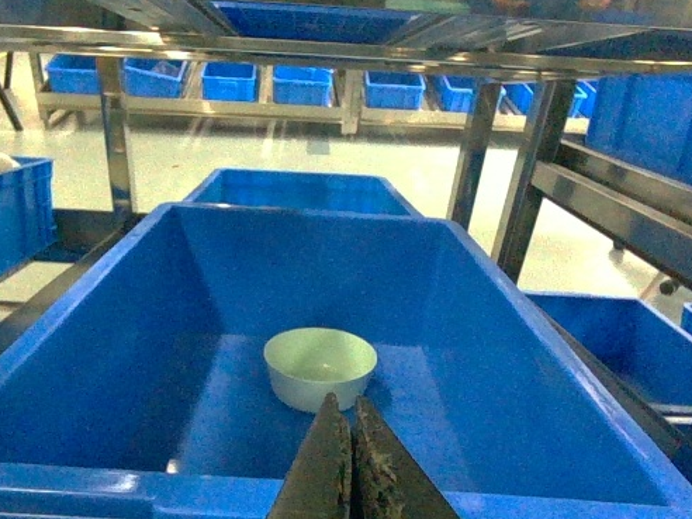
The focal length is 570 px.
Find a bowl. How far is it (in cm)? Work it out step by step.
Location: (312, 360)
Edges: (269, 370), (372, 370)
Apparent size = 372 - 269 = 103 px
True size ≈ 11.0 cm
Depth = focal length · true size / apparent size = 570 · 11.0 / 103 = 60.9 cm
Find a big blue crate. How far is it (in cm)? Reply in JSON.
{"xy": [203, 272], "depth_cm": 69.6}
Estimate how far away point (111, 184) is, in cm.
103.0
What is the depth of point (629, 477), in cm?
27.5
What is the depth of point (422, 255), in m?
0.68
